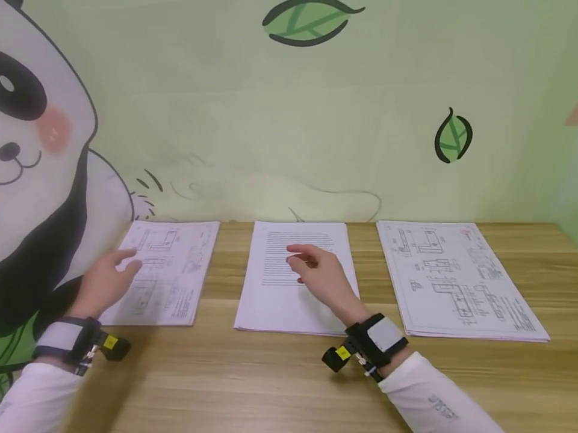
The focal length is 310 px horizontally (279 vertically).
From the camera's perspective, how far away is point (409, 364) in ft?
1.23

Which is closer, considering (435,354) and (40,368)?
(40,368)

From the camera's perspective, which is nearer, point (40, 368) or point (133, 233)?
point (40, 368)

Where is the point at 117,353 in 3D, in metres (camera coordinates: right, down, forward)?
(-0.238, 0.212, 0.417)

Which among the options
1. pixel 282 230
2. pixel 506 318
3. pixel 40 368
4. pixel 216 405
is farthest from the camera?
pixel 282 230

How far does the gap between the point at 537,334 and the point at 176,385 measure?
1.845ft

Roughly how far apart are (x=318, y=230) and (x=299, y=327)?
0.27 m

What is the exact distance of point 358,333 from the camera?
39.4 centimetres

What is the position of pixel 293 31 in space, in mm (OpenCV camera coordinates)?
(6, -299, 454)

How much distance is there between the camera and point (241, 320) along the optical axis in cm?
53.6

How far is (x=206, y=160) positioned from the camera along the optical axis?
2.135ft

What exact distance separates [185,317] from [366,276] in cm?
38.9

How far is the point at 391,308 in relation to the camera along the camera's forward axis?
56.3 centimetres

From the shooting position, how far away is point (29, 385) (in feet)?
1.01

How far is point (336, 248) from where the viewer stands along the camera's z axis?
676 mm

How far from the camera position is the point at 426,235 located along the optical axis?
0.71m

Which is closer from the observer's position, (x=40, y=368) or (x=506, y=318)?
(x=40, y=368)

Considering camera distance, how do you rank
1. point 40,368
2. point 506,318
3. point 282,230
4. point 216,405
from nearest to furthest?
point 40,368 < point 216,405 < point 506,318 < point 282,230

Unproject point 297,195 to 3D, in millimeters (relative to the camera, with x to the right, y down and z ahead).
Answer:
(19, -53, 705)

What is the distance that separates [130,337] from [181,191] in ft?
1.14

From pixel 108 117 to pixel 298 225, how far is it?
1.556ft

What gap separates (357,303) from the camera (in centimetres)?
42.1

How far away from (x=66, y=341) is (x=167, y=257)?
0.32 meters
